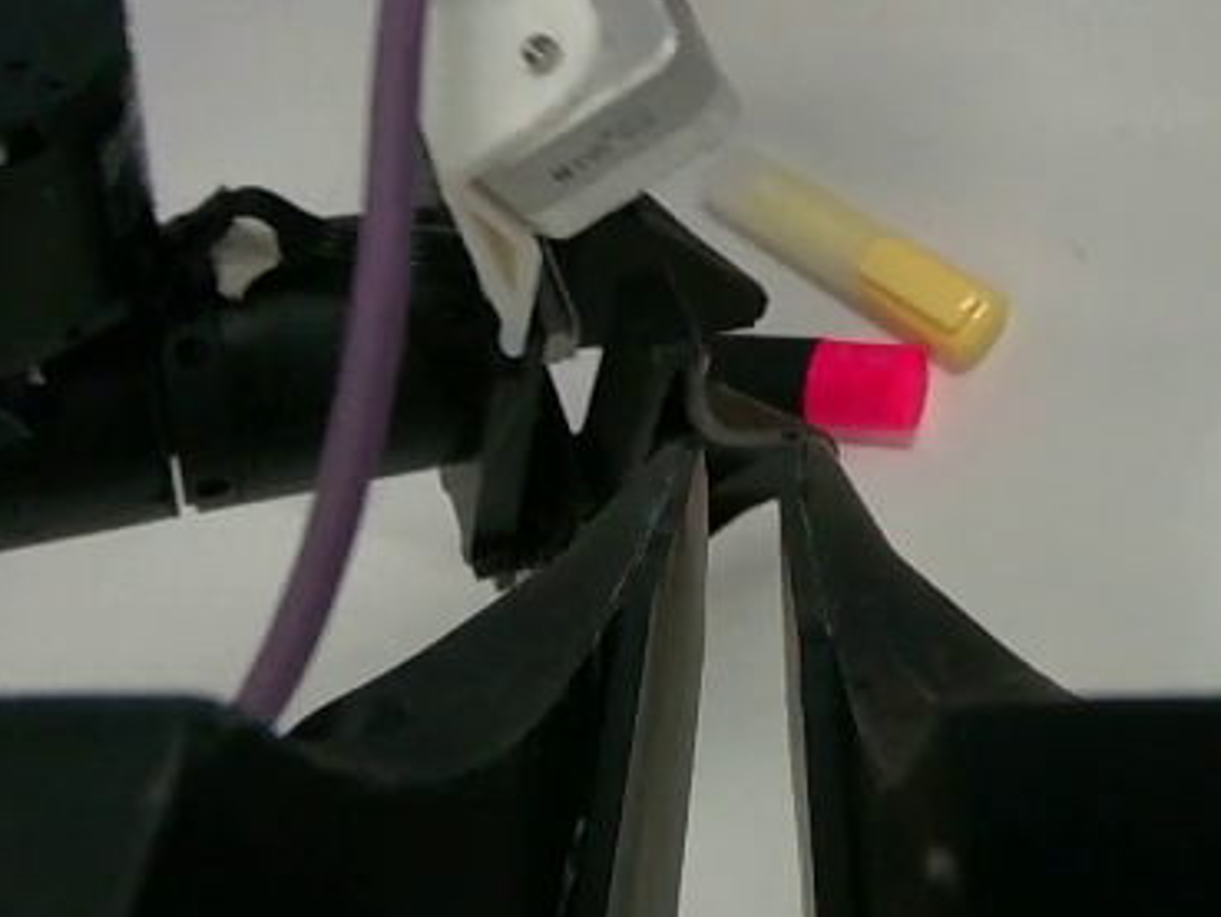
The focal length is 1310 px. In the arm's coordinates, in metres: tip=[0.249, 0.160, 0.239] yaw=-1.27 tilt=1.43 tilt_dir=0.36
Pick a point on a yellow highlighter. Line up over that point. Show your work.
Yellow highlighter: pixel (918, 292)
Going straight down, the gripper lands at: (1098, 800)
Gap right in the picture ~ -0.030 m
Gap up in the picture ~ 0.141 m
Picture right, in the arm's axes = (cos(yaw), sin(yaw)) = (cos(-1.27), sin(-1.27)) = (0.296, -0.955)
Picture up, in the arm's axes = (-sin(yaw), cos(yaw)) = (0.955, 0.296)
Move = gap right * picture right + gap up * picture up = -0.030 * (0.296, -0.955) + 0.141 * (0.955, 0.296) = (0.126, 0.070) m
Target = tip + move = (0.249, 0.160) + (0.126, 0.070) = (0.375, 0.230) m
Distance to move = sqrt(0.126**2 + 0.070**2) = 0.144 m
Already lined up (within 0.02 m)? 0.144 >= 0.02, so no
